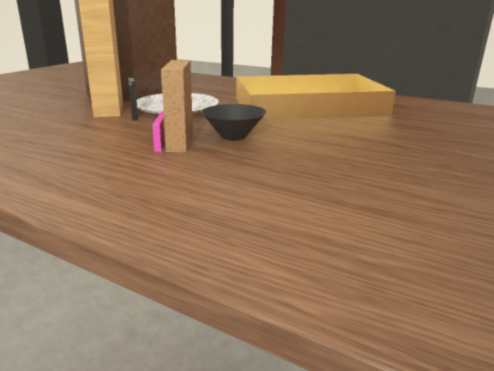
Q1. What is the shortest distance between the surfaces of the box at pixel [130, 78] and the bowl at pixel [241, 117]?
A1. 140 mm.

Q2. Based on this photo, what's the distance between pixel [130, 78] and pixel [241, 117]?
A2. 197 mm.

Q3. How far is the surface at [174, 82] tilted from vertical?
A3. 0°.

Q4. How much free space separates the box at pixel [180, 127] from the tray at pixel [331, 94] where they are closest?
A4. 124 mm.

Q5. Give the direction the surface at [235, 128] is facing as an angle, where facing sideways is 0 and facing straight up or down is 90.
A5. 38°.

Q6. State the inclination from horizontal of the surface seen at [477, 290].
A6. 0°.

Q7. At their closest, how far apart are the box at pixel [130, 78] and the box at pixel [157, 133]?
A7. 105 mm.

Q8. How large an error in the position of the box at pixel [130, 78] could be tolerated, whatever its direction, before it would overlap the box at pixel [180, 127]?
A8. 112 mm.

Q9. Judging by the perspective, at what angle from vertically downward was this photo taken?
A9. 67°.

